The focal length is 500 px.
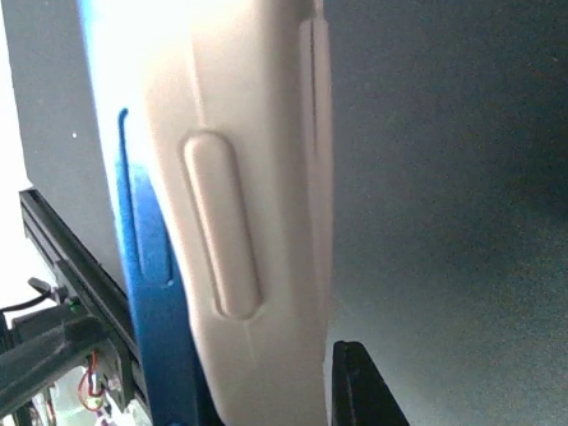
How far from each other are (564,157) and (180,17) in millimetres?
100

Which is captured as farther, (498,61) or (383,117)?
(383,117)

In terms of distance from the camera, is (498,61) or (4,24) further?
(4,24)

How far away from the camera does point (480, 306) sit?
0.14 m

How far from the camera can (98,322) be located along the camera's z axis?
1.463 feet

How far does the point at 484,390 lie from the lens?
5.60 inches

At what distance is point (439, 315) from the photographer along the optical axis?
149mm

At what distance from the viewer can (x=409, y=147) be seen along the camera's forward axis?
0.14 m

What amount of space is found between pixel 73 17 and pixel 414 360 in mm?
349

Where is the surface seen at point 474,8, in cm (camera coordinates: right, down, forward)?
(4.7, -5.0, 11.9)

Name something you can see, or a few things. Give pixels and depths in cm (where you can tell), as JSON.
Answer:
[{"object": "phone case", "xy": [258, 183], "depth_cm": 4.6}, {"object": "blue phone", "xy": [151, 273]}]

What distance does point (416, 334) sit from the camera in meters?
0.16

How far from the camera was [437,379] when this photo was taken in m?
0.16

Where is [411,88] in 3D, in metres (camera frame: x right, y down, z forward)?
(0.036, -0.035, 0.140)

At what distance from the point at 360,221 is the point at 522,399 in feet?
0.23

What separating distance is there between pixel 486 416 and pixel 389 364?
0.04 meters

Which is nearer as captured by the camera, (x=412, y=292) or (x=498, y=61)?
(x=498, y=61)

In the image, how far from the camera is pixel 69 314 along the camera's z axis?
471mm
